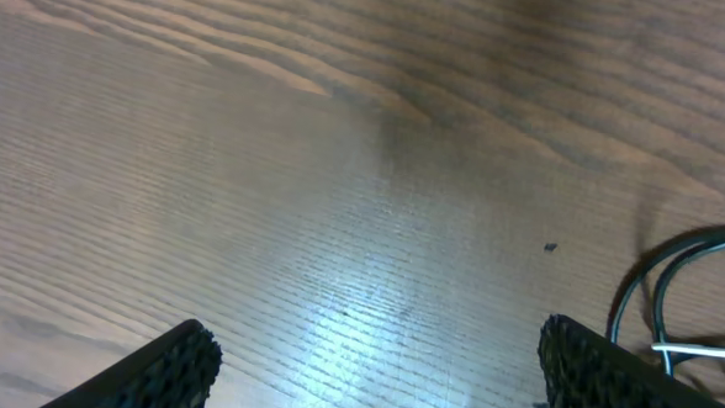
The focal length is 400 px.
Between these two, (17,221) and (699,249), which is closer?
(699,249)

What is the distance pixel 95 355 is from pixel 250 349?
109mm

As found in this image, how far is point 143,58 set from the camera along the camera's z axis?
0.249m

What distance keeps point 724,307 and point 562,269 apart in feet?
0.277

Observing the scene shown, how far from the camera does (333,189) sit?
235 millimetres

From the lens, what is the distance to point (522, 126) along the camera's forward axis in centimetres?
21.5

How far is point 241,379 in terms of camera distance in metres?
0.251

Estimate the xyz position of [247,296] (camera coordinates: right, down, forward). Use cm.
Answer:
(-7.0, 5.7, 24.8)

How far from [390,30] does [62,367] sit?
11.94 inches

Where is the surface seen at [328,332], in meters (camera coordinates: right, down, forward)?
(-0.020, 0.076, 0.240)

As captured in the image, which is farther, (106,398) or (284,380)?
(284,380)

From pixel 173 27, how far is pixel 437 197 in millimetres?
190

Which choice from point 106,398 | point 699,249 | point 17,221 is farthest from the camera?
point 17,221

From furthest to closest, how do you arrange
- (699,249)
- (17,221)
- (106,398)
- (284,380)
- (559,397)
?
(17,221) > (284,380) > (699,249) > (559,397) > (106,398)

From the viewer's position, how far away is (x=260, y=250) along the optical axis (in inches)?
9.62

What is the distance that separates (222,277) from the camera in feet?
0.818

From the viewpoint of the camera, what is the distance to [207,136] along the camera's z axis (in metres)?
0.245

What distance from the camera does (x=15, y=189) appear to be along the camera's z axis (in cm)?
27.0

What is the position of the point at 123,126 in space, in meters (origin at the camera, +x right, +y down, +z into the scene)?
(-0.150, -0.049, 0.254)

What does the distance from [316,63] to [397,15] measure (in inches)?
2.10

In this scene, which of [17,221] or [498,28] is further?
[17,221]

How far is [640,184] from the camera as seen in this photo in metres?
0.207
